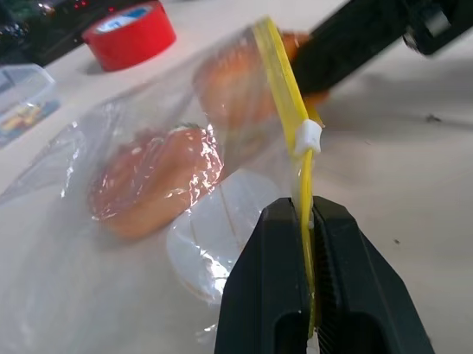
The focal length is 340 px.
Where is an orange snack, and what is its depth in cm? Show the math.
Position in the image: (158, 174)
Endpoints: (98, 219), (210, 135)
Size in the image = sqrt((210 - 98)**2 + (219 - 135)**2) = 140 px
True size ~ 8.1 cm
Depth = focal length * true size / size in the image = 340 * 8.1 / 140 = 19.7 cm
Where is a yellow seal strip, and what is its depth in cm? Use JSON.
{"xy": [293, 112], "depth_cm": 10.9}
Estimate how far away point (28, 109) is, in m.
0.377
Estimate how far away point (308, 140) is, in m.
0.095
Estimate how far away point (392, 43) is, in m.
0.161
